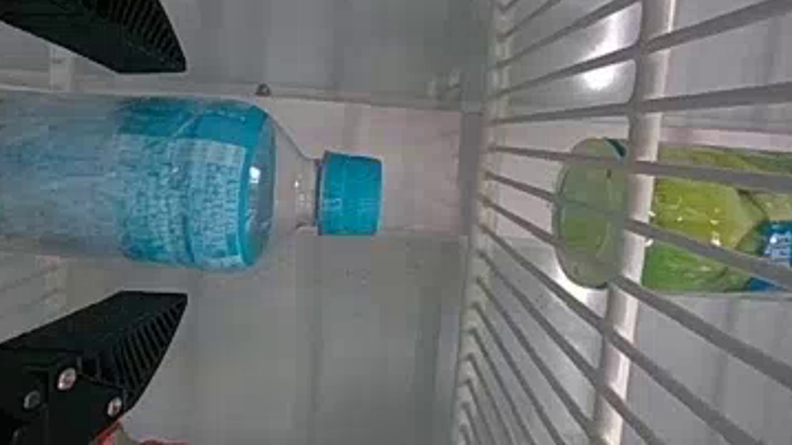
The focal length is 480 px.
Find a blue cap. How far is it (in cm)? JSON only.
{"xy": [351, 175], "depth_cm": 17.0}
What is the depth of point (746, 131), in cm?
33.3
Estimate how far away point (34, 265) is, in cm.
31.7
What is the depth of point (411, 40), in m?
0.33
